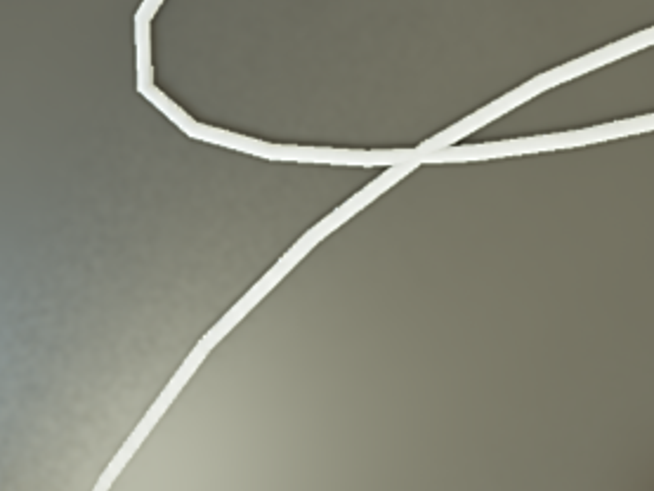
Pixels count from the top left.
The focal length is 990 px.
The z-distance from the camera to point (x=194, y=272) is 25 centimeters.
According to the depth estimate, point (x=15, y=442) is 26 centimeters from the camera.
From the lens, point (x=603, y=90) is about 23 centimeters away.
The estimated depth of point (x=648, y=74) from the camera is 23 centimeters.
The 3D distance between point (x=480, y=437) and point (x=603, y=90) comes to 9 centimeters.
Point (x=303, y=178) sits 24 centimeters from the camera.
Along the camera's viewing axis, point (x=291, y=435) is 25 centimeters out.
